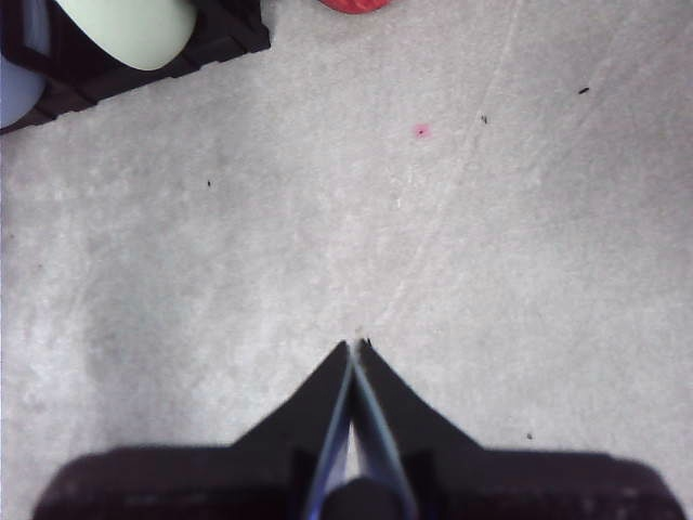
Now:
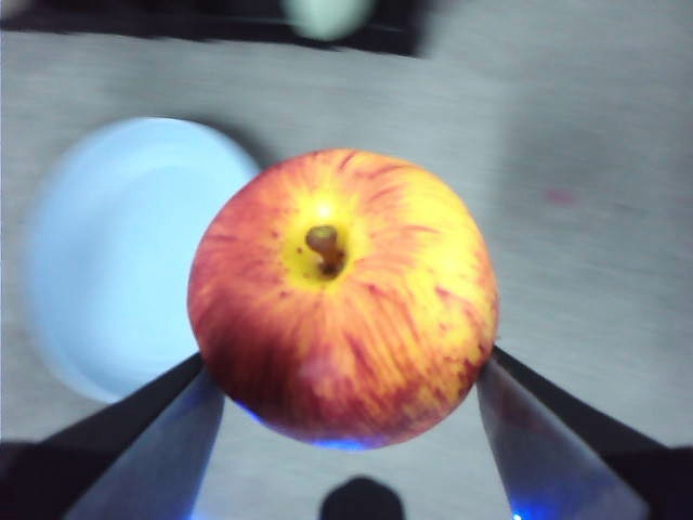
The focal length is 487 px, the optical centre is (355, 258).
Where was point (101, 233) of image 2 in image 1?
[55, 310]
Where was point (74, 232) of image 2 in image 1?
[33, 317]
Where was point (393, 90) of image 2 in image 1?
[249, 90]
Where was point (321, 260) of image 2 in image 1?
out of view
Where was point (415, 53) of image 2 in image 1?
[255, 50]
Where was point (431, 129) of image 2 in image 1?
[291, 113]
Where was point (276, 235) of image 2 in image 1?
out of view
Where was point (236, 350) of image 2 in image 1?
moved
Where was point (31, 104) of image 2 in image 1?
out of view
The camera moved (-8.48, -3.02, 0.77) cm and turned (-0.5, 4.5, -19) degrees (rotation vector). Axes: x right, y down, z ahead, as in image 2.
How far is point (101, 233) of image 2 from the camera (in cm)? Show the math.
Match in image 1: (55, 310)
Lens distortion: small
Without the rotation = (55, 310) rotated by (0.5, -4.5, 19) degrees = (0, 196)
Shift in x = 0 - 101 = -101 px
Pixels from centre = 0 - 355 = -355 px
Depth = (focal length * move right - pixels from centre * move ahead) / shift = (487 * (-8.48) - (-355) * 0.77) / (-101) = (-4129.76 - (-273.35)) / (-101) = -3856.41 / (-101) = 38.2 cm
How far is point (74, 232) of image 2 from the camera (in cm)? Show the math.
Match in image 1: (33, 317)
Lens distortion: small
Without the rotation = (33, 317) rotated by (0.5, -4.5, 19) degrees = (-26, 195)
Shift in x = -26 - 74 = -100 px
Pixels from centre = -26 - 355 = -381 px
Depth = (focal length * move right - pixels from centre * move ahead) / shift = (487 * (-8.48) - (-381) * 0.77) / (-100) = (-4129.76 - (-293.37)) / (-100) = -3836.39 / (-100) = 38.4 cm
